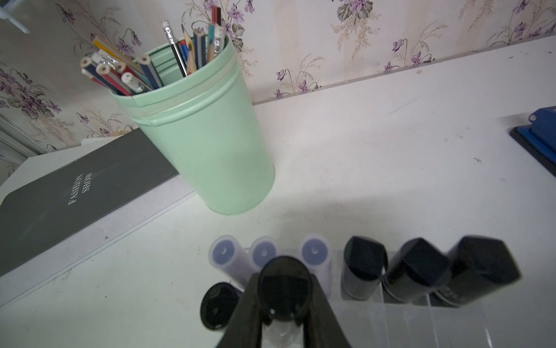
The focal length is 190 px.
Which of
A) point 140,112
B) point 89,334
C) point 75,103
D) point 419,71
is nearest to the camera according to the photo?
point 140,112

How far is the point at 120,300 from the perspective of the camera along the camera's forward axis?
0.21 meters

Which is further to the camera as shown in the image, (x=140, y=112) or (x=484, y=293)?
(x=140, y=112)

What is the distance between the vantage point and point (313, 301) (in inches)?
2.88

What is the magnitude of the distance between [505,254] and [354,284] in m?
0.06

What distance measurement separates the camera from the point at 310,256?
9.5 cm

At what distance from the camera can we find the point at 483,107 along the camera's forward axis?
27.2 cm

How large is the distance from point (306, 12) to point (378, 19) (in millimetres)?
134

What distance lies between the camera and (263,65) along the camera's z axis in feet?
1.28

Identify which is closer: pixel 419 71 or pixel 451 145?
pixel 451 145

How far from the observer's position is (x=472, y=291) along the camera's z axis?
0.09 metres

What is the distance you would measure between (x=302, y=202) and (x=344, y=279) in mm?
132

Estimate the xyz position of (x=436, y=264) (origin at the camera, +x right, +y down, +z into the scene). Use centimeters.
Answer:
(6.9, 3.8, 8.6)

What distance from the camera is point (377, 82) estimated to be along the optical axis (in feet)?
1.17

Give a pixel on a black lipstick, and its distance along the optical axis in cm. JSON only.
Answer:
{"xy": [284, 290], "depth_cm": 7.0}

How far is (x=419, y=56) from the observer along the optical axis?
39.6cm

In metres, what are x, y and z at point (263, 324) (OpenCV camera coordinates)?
(-0.006, 0.051, 0.070)

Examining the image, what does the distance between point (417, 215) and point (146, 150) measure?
1.196 feet

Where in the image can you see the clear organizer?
(391,319)
